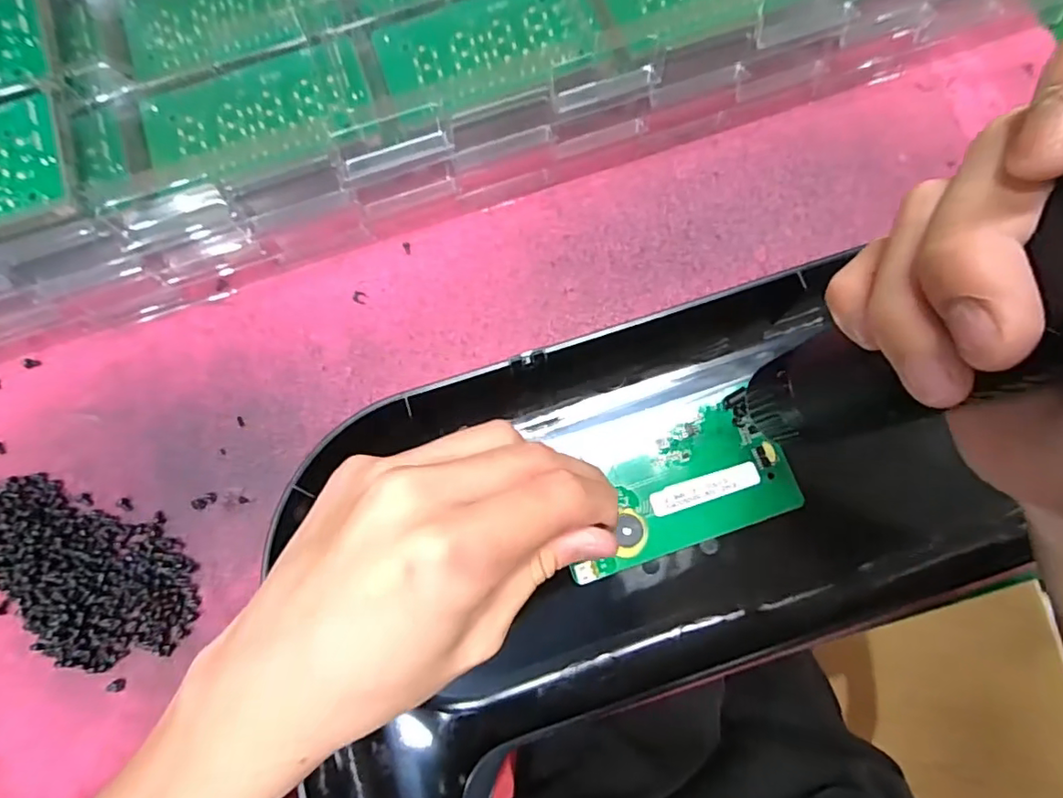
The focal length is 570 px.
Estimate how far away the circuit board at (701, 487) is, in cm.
25.4
